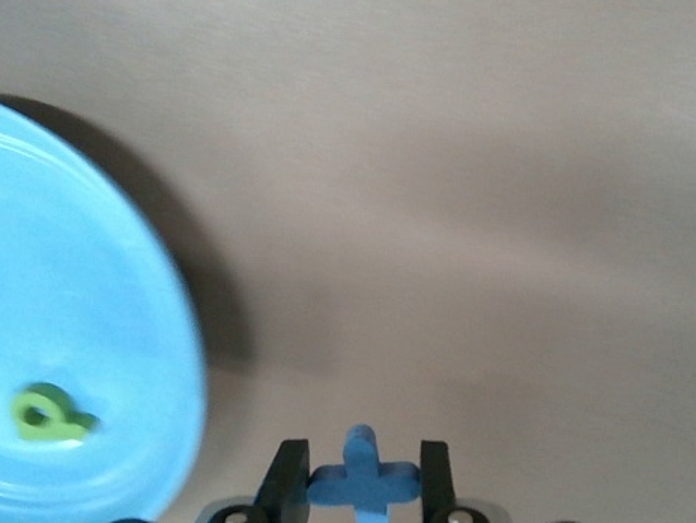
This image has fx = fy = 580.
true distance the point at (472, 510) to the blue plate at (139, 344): 17cm
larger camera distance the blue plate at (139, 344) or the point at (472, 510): the blue plate at (139, 344)
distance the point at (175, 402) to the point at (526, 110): 18cm
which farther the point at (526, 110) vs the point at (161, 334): the point at (161, 334)
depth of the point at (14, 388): 26cm
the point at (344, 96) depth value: 20cm
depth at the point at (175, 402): 24cm
